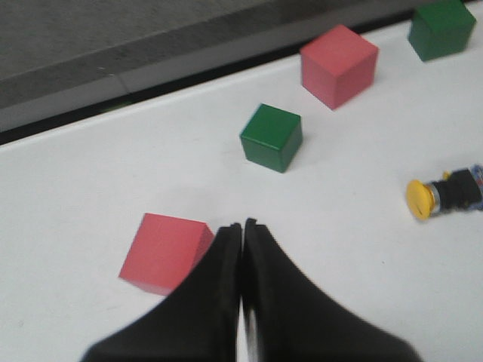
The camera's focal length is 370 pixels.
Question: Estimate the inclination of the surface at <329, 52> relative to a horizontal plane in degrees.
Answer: Approx. 1 degree

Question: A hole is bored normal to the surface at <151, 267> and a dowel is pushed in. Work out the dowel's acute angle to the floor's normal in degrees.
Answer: Approx. 1 degree

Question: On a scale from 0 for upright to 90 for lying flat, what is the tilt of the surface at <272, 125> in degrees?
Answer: Approx. 89 degrees

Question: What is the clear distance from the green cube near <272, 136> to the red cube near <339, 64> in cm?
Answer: Approx. 5.2 centimeters

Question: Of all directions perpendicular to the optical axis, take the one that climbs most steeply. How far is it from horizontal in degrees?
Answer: Approx. 30 degrees

